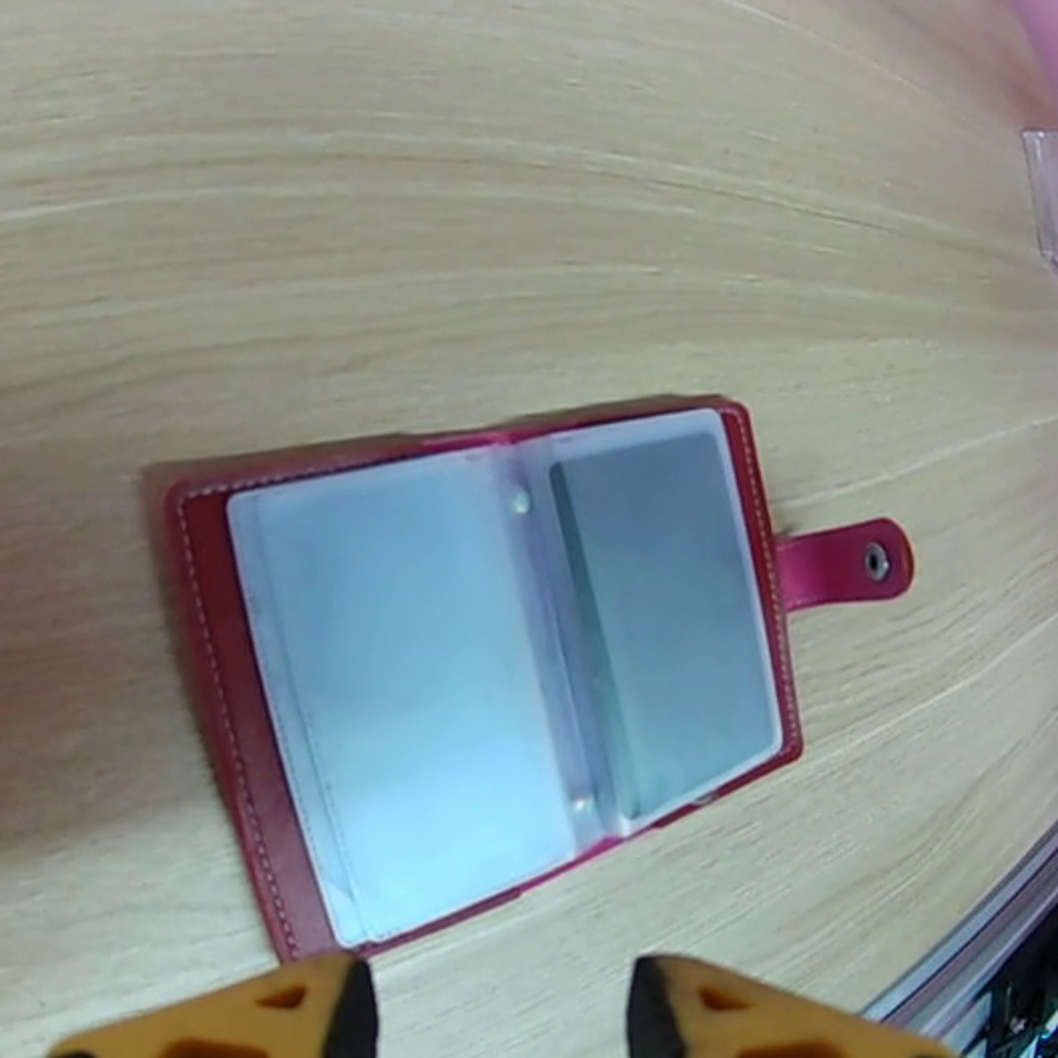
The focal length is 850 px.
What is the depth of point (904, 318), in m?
0.283
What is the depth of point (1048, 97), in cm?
44.3
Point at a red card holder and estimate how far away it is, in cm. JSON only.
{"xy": [480, 669], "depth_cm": 17.9}
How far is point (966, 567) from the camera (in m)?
0.293
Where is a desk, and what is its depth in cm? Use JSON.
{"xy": [280, 187], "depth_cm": 17.1}
